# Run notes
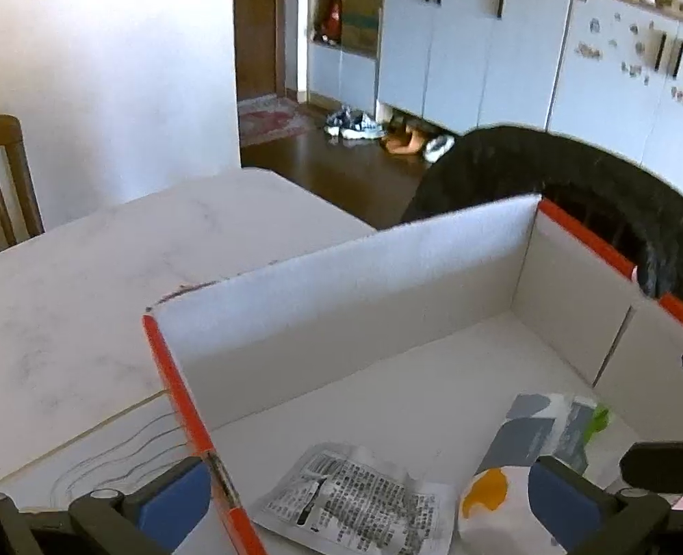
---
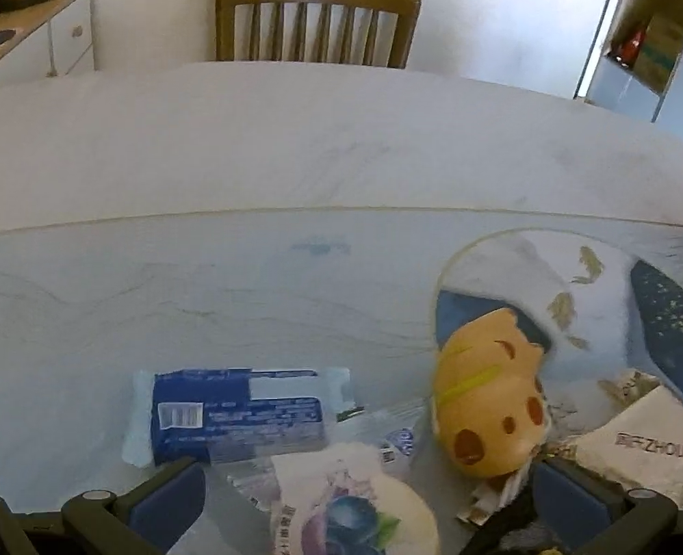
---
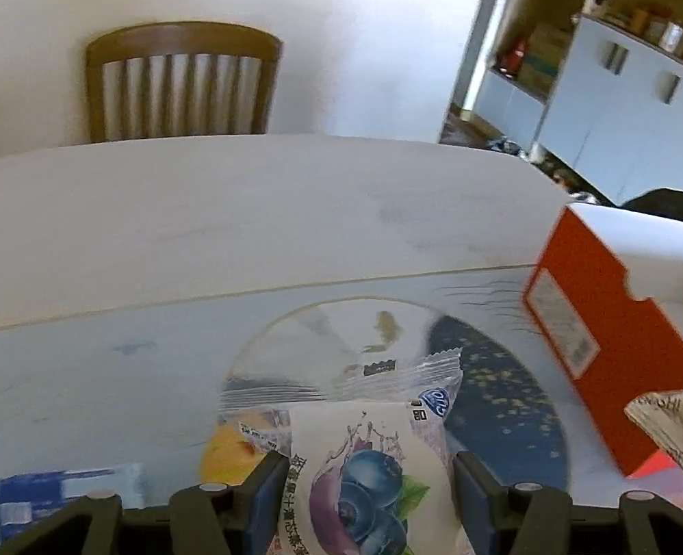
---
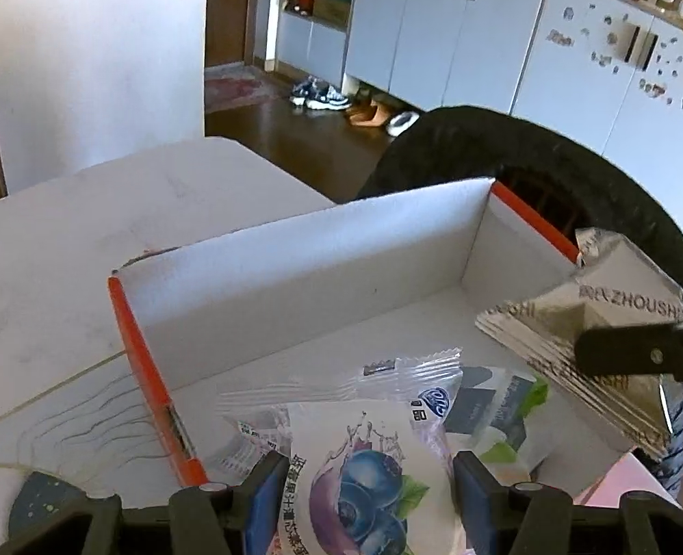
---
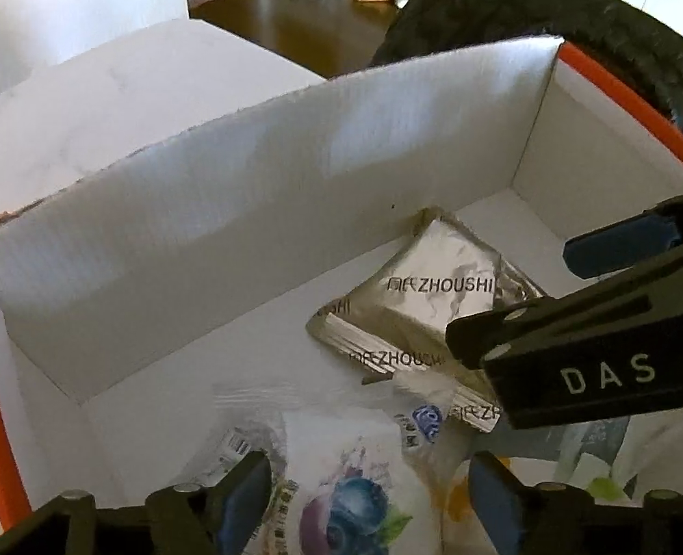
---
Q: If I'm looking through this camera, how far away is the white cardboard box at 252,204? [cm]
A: 20.0
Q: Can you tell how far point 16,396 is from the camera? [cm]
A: 12.6
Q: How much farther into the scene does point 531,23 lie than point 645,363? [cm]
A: 40.8
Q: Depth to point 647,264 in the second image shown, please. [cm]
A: 36.4
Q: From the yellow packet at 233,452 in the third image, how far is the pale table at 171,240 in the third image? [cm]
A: 25.9
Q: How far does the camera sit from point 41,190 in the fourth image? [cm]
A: 50.1
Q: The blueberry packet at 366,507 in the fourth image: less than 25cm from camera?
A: Yes.
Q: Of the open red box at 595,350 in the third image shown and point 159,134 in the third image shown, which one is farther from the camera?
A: point 159,134 in the third image shown
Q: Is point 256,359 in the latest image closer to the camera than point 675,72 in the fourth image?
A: Yes.
